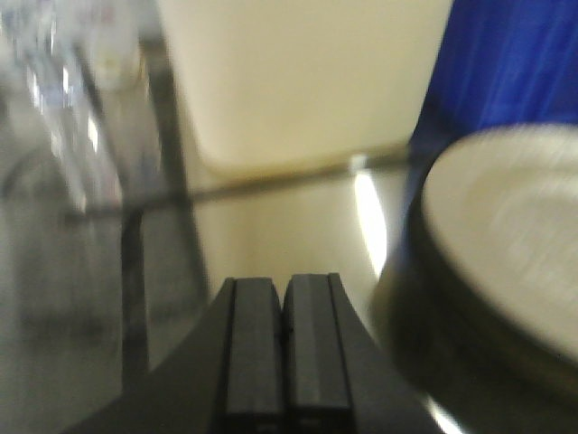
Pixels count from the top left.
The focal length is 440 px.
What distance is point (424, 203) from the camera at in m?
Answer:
I'd say 0.275 metres.
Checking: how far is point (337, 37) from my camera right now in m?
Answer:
Depth: 0.350 metres.
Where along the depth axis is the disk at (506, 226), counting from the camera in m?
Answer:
The depth is 0.284 metres.
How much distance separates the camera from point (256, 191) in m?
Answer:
Approximately 0.395 metres.
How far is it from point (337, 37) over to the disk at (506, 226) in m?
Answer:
I'd say 0.187 metres.
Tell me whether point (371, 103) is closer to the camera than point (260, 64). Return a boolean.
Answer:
False
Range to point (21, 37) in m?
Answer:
I'd estimate 0.490 metres.
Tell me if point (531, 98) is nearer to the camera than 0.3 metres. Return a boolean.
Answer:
False
